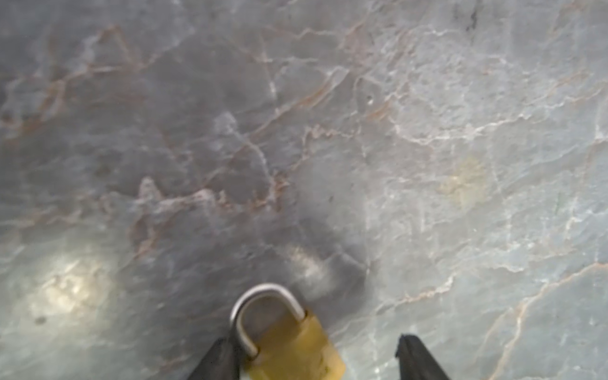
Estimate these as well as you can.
Does the gap between the lens and the spot at (476,28) exceed 7.4 centimetres?
(A) No (B) Yes
Answer:
(B) Yes
Quick one: the spot at (81,189) or the padlock at (294,368), which is farther out from the camera?
(A) the padlock at (294,368) (B) the spot at (81,189)
Answer:
(A) the padlock at (294,368)
I'd like the distance from the camera to the spot at (97,22).
(A) 2.3 centimetres (B) 3.3 centimetres (C) 6.9 centimetres (D) 4.8 centimetres
Answer:
(C) 6.9 centimetres
What is the depth value of the table at (489,95)?
(A) 6.6 centimetres (B) 4.0 centimetres (C) 10.8 centimetres
Answer:
(C) 10.8 centimetres
I'd like the distance from the camera to the spot at (310,272).
(A) 6.1 centimetres (B) 10.3 centimetres (C) 17.4 centimetres
Answer:
(B) 10.3 centimetres
What's the straight distance from the padlock at (294,368) over to the table at (489,95)?
(A) 16.3 centimetres (B) 10.6 centimetres (C) 25.1 centimetres (D) 38.7 centimetres
Answer:
(B) 10.6 centimetres
What's the camera's distance to the spot at (434,271)?
(A) 18.8 centimetres (B) 12.0 centimetres (C) 7.7 centimetres
Answer:
(B) 12.0 centimetres
